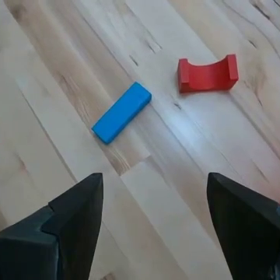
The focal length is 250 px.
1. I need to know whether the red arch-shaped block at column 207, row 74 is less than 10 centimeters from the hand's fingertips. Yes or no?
no
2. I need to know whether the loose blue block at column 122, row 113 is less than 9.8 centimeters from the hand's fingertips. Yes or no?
no
